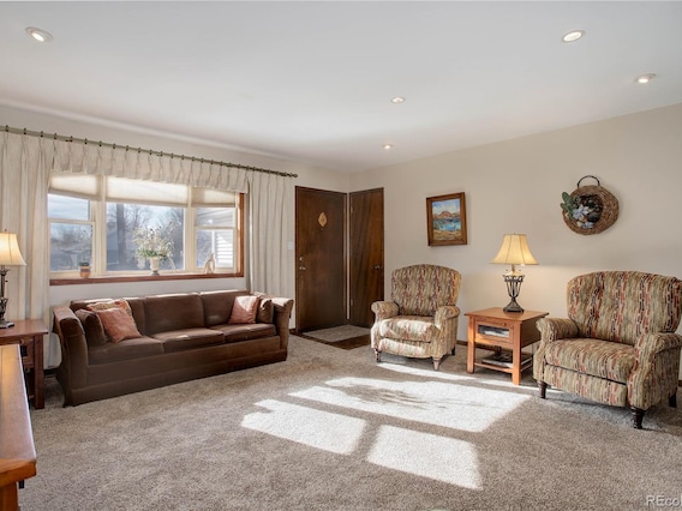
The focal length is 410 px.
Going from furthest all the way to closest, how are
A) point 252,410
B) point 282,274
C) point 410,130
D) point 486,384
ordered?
point 282,274
point 410,130
point 486,384
point 252,410

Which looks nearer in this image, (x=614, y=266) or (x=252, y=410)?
(x=252, y=410)

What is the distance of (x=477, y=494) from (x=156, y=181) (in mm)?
4158

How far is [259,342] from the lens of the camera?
4193 millimetres

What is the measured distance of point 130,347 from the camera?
3.40 meters

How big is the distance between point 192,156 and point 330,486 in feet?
13.0

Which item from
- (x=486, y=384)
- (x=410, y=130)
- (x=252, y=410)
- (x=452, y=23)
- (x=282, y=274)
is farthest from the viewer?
(x=282, y=274)

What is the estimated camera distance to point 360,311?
6493 mm

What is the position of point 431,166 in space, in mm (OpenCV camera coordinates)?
(1220, -1205, 5527)

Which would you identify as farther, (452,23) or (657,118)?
(657,118)

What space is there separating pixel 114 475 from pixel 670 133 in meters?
4.93

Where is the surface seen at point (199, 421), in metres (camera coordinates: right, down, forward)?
(-0.98, 1.15, 2.84)

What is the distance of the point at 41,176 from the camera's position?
12.3ft

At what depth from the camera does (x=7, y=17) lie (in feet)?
7.57

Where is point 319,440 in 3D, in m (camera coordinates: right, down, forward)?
(-0.13, 1.15, 2.55)

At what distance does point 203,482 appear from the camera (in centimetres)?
208

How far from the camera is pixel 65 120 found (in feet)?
12.9

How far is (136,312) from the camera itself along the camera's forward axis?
396 centimetres

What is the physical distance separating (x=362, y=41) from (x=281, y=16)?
0.54 metres

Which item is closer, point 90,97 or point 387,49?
point 387,49

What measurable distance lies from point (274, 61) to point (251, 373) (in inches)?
109

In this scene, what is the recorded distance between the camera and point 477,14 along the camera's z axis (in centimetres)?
229

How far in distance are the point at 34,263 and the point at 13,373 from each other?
256cm
